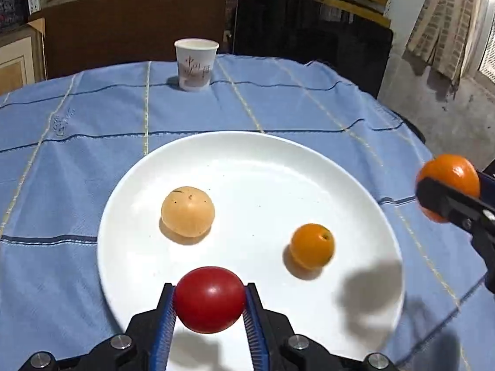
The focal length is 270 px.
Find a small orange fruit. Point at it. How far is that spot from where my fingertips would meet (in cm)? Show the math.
Where the fingertips would meet: pixel (208, 295), depth ≈ 13.1 cm
Small orange fruit: pixel (313, 246), depth ≈ 19.0 cm
Forward = object depth - fingertip depth = 19.0 - 13.1 = 5.9 cm
Right of the fingertips ≈ 7.8 cm
Down from the fingertips ≈ -2.0 cm
Distance = √(forward² + right² + down²) = √(5.9² + 7.8² + (-2.0)²) = 10.0 cm
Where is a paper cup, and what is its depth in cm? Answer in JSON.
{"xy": [194, 53], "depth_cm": 35.8}
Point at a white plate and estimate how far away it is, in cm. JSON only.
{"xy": [267, 185], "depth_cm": 27.1}
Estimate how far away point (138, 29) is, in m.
0.924
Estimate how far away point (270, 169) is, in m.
0.280
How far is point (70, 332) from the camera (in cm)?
17.2
